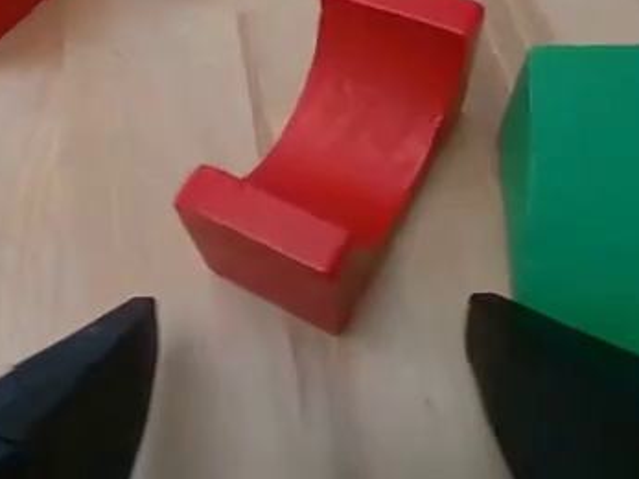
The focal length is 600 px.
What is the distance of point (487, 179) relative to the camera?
127mm

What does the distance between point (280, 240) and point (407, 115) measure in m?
0.044

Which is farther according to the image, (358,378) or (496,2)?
(496,2)

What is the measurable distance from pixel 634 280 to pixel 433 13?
0.180 feet

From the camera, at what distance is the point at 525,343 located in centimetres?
9.1

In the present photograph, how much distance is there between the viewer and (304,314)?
0.111m

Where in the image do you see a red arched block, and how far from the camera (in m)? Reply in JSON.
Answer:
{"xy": [336, 140], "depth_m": 0.119}

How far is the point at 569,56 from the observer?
0.103 m

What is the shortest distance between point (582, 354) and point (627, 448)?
1.4cm

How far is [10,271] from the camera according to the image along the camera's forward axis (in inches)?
4.87

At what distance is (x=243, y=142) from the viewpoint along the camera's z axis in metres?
0.135

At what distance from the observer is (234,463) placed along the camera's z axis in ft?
0.346

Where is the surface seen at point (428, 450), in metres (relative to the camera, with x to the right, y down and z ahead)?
(0.018, 0.036, 0.105)

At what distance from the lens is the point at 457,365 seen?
4.39 inches

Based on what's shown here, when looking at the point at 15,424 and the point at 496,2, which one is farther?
the point at 496,2

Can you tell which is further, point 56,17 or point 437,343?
point 56,17

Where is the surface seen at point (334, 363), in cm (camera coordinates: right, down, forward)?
(0.2, 2.3, 11.2)
